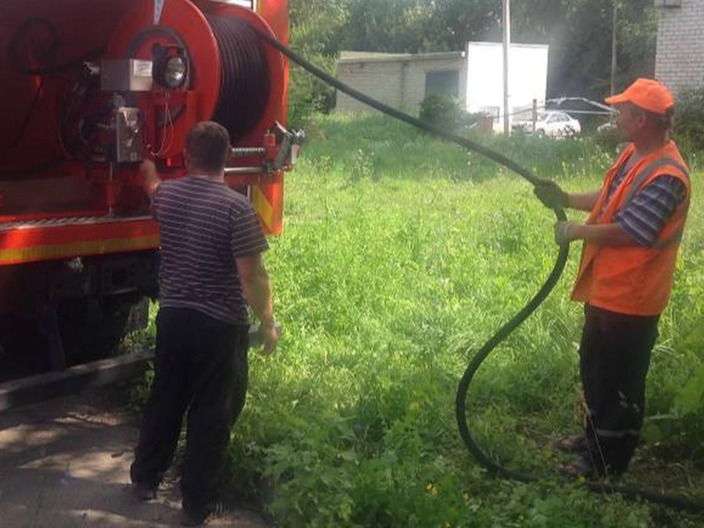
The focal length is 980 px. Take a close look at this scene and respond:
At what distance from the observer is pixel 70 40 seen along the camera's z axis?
5.61 metres

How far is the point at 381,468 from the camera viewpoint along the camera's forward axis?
404cm

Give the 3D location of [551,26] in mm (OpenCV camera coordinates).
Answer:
(11170, -13261, 55043)

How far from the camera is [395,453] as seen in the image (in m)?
4.31

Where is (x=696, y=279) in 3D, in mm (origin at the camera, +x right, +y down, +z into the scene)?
(2571, 113, 7361)

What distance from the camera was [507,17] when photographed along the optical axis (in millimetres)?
29409

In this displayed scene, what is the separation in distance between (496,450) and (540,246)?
454 centimetres

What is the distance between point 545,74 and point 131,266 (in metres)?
38.1

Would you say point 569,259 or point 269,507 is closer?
point 269,507

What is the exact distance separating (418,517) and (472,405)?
67.2 inches

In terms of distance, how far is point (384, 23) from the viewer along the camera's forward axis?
199 feet

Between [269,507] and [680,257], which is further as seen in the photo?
[680,257]

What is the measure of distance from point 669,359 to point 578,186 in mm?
8621

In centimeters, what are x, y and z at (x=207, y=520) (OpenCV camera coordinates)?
(-62, 110, 423)

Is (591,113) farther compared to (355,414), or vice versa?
(591,113)

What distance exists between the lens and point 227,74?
4.79 meters

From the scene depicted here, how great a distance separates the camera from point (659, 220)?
4.12m

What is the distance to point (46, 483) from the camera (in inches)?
183

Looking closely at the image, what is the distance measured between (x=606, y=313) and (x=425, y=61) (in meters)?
37.1

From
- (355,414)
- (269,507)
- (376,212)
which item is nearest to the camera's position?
(269,507)

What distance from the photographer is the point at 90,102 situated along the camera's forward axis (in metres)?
5.21

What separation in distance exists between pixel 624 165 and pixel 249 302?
5.90 feet

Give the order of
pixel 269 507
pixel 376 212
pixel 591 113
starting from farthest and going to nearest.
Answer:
pixel 591 113
pixel 376 212
pixel 269 507
